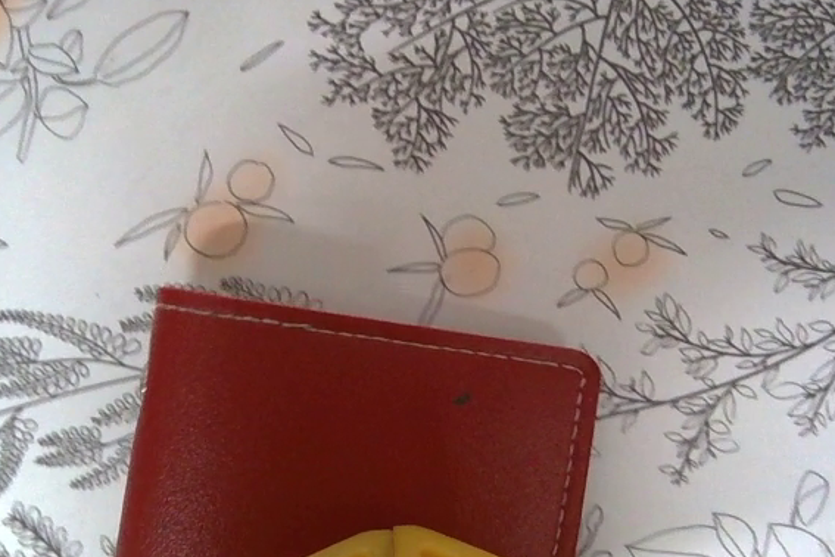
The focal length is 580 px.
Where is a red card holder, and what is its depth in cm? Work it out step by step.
Position in the image: (298, 429)
Endpoints: (127, 488), (573, 556)
Apparent span = √((573 − 127)² + (556 − 488)²) = 451 px
Physical span ≈ 7.9 cm
Depth = focal length × physical span ÷ apparent span = 580 × 7.9 ÷ 451 = 10.2 cm
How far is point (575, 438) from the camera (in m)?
0.102
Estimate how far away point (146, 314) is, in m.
0.107
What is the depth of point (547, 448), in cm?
10.1
